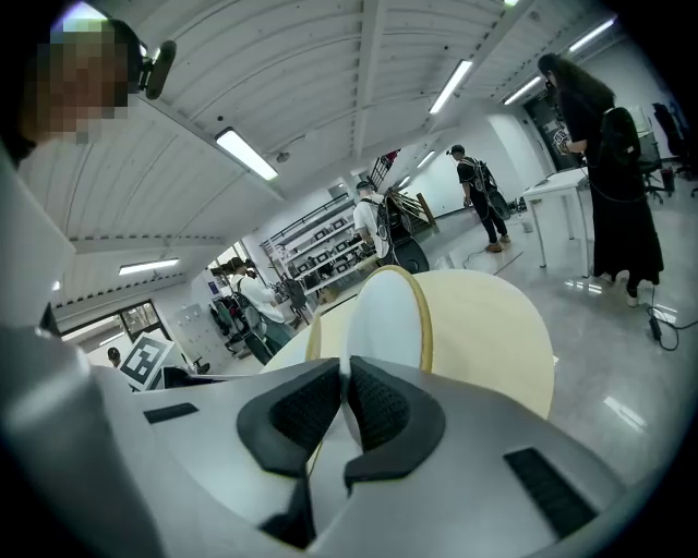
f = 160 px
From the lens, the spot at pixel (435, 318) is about 17.2 inches away.
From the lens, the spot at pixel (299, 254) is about 134.3 inches away.
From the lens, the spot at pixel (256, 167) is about 69.7 inches away.
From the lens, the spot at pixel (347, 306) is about 36.6 inches away.
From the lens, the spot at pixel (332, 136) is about 95.5 inches away.
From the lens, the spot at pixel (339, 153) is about 121.8 inches away.
